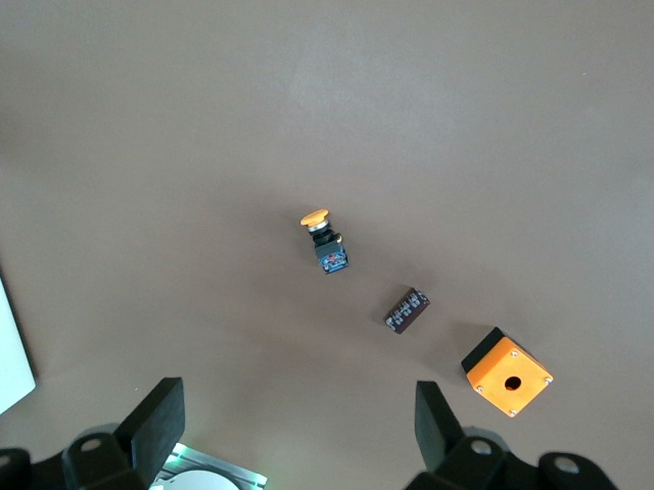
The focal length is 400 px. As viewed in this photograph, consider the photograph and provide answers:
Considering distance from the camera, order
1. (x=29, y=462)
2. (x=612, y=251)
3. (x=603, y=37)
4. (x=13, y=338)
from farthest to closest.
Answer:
(x=13, y=338) > (x=612, y=251) > (x=603, y=37) > (x=29, y=462)

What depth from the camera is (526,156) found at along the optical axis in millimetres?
501

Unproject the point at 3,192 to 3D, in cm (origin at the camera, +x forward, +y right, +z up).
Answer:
(54.8, -45.6, 7.6)

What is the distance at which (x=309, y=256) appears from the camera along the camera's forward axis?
548mm

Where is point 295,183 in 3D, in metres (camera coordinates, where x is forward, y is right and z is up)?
(0.525, -0.045, 0.084)

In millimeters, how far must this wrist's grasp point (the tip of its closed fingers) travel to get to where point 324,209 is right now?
369

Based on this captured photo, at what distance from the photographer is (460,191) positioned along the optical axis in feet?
1.694

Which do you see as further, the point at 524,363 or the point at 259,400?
the point at 259,400

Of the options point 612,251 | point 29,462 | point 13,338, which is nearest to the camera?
point 29,462

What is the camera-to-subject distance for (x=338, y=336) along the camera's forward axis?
1.886ft

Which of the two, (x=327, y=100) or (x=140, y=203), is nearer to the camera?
(x=327, y=100)

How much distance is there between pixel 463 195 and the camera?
517 millimetres

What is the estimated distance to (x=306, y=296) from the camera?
1.847 ft

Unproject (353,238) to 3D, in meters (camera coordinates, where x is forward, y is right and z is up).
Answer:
(0.539, 0.032, 0.011)

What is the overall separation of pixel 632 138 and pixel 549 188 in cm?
11.2

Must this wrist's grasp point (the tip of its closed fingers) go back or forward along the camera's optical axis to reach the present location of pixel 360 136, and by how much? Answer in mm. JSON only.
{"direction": "forward", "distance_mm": 342}

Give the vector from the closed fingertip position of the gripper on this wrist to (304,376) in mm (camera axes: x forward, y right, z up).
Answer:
(430, -28, -135)

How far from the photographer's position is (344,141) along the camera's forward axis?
50.9 centimetres

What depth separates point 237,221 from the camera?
541 mm

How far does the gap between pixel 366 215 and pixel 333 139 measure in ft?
0.357

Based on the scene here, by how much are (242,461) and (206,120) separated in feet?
1.736

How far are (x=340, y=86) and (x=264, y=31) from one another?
0.376 ft

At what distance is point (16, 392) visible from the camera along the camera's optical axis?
0.574 meters

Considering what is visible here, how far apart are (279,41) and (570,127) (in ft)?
1.240

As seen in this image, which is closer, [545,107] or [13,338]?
[545,107]

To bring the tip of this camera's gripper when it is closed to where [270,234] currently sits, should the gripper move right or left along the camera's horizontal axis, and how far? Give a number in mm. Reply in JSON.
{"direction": "left", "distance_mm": 70}

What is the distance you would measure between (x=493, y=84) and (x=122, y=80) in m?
0.469
